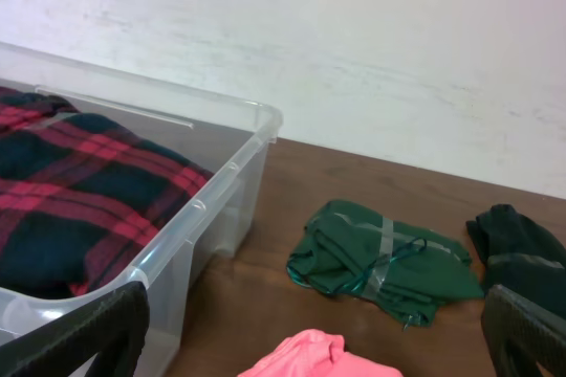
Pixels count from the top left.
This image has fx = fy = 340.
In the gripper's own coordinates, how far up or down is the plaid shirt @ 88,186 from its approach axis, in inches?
1.1 down
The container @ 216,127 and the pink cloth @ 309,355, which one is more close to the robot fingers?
pink cloth
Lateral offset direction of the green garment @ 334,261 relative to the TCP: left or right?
right
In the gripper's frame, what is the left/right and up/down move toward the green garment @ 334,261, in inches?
0.7 right; 4.8 down
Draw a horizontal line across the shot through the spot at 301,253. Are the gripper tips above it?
no
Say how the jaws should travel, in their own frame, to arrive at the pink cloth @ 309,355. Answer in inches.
0.1 left; 5.1 down; 3.6 forward
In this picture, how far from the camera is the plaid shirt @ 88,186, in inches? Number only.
9.4
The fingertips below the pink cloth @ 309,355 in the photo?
no
